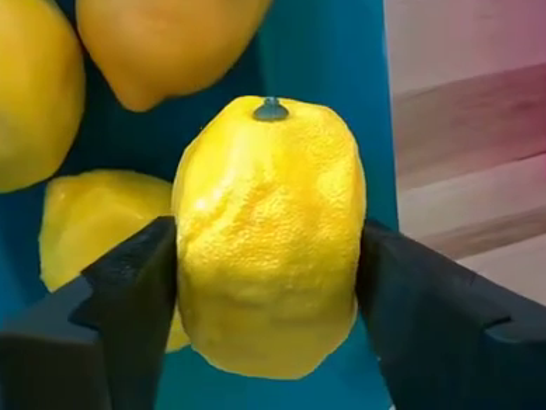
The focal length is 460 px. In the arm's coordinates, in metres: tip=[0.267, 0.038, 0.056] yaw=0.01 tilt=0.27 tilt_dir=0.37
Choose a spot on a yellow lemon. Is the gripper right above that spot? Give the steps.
Yellow lemon: pixel (270, 180)
Spot straight below the gripper: (269, 240)
Gap right in the picture ≈ -0.006 m
Gap up in the picture ≈ 0.020 m
Picture right, in the arm's axes = (cos(yaw), sin(yaw)) = (cos(0.01), sin(0.01)) = (1.000, 0.010)
Picture up, in the arm's axes = (-sin(yaw), cos(yaw)) = (-0.010, 1.000)
Move = gap right × picture right + gap up × picture up = -0.006 × (1.000, 0.010) + 0.020 × (-0.010, 1.000) = (-0.006, 0.020) m
Target = tip + move = (0.267, 0.038) + (-0.006, 0.020) = (0.261, 0.058) m
Length of the move = √((-0.006)² + 0.020²) = 0.021 m
Lined up (within 0.02 m)? 0.021 ≥ 0.02, so no
